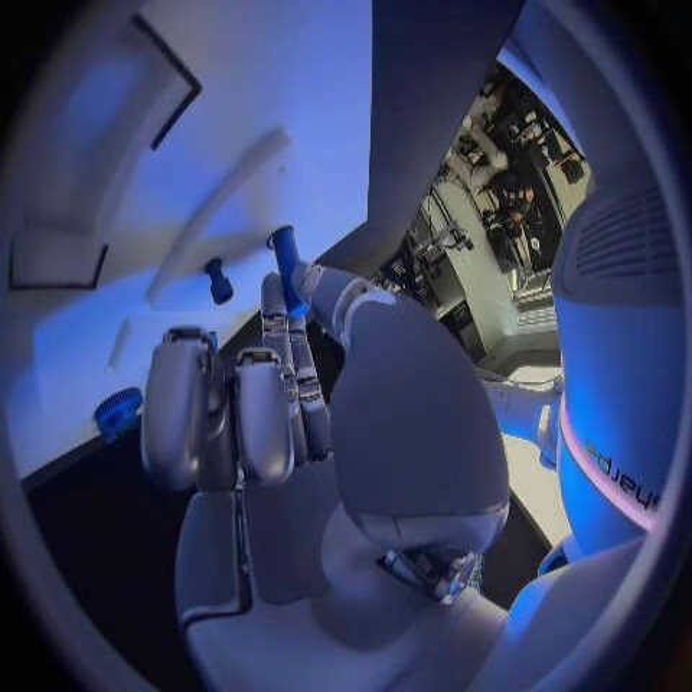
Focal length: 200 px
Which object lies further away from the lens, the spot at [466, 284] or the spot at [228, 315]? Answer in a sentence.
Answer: Measured from the camera, the farther of the spot at [466, 284] and the spot at [228, 315] is the spot at [466, 284].
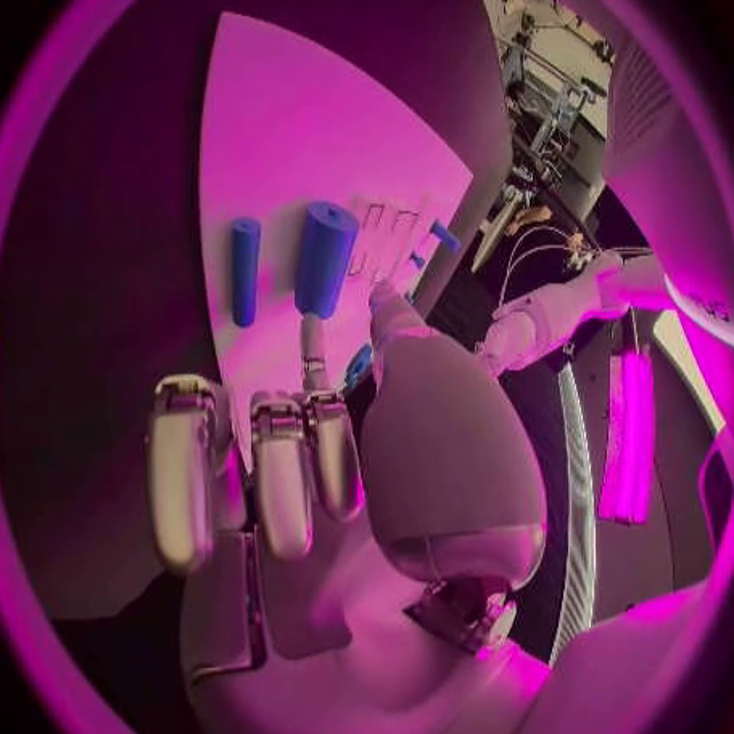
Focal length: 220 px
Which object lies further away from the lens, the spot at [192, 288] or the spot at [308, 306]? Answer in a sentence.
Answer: Measured from the camera, the farther of the spot at [192, 288] and the spot at [308, 306] is the spot at [308, 306].
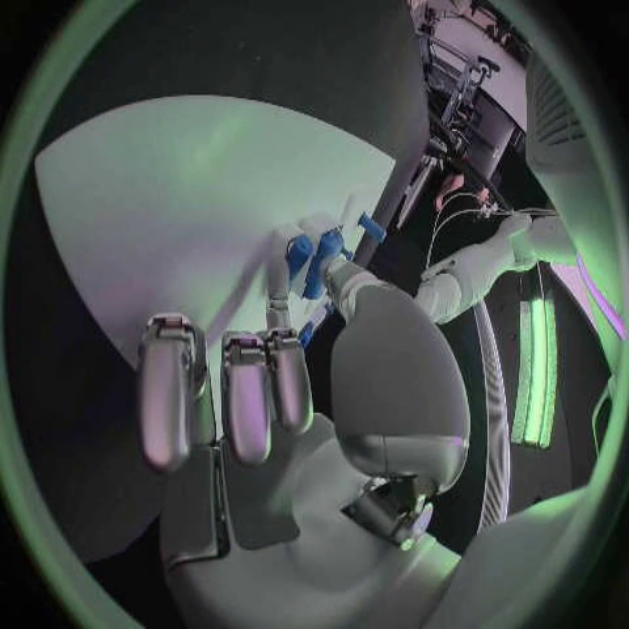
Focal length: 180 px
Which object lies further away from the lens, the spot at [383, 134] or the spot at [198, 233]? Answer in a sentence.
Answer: Measured from the camera, the farther of the spot at [383, 134] and the spot at [198, 233] is the spot at [383, 134].
